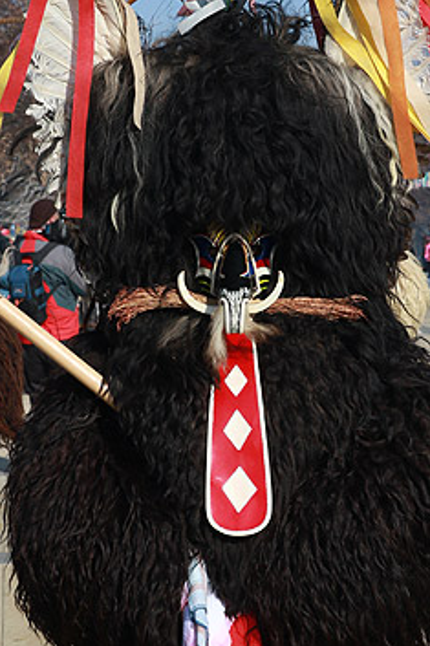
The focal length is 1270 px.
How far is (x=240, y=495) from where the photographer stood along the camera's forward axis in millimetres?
2447

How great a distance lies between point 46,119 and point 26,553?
3.01ft

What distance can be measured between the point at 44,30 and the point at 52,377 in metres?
0.74

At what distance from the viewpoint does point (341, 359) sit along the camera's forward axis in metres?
2.52

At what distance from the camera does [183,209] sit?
8.11ft

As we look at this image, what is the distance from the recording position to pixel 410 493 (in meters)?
2.47

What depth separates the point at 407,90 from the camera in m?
2.64

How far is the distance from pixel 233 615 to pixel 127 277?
704 millimetres

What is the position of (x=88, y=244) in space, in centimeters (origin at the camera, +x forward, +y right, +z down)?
(264, -26, -16)

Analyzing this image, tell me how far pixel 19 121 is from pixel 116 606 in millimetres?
17011

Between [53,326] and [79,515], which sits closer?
[79,515]

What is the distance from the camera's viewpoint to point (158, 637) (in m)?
2.47

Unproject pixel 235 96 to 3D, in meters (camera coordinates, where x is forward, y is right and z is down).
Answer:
(2.46, 0.04, -0.44)

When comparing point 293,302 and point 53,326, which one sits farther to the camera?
point 53,326

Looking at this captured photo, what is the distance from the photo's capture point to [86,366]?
2550mm

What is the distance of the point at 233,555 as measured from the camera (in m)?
2.47

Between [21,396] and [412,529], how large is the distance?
251 centimetres

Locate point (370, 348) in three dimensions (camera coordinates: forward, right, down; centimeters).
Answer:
(254, 31, 5)

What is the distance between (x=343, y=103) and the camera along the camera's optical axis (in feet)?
8.29

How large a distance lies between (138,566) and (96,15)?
1125 mm
